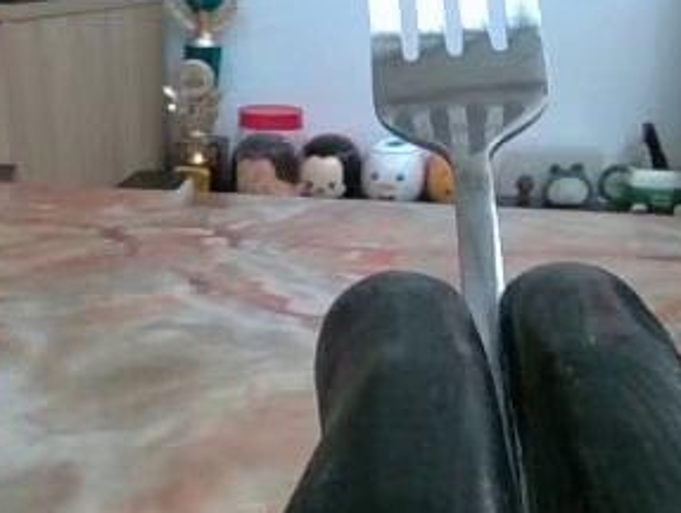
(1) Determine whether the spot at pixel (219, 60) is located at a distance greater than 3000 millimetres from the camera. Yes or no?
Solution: no
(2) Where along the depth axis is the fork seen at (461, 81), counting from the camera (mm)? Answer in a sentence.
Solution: The estimated depth of the fork seen at (461, 81) from the camera is 123 millimetres.
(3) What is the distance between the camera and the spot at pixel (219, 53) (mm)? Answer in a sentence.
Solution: The camera is separated from the spot at pixel (219, 53) by 1564 millimetres.
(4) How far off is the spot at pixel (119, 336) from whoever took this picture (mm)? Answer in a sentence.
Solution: The spot at pixel (119, 336) is at a depth of 568 millimetres.
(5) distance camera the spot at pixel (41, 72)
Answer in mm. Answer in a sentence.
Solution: Seen from the camera, the spot at pixel (41, 72) lies at a depth of 1093 millimetres.
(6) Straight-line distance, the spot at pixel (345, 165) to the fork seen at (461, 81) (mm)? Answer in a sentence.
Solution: The distance of the spot at pixel (345, 165) from the fork seen at (461, 81) is about 1408 millimetres.
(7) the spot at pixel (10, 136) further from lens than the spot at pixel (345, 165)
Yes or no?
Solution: no
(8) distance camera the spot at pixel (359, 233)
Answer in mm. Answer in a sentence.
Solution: Looking through the camera, the spot at pixel (359, 233) is about 811 millimetres away.
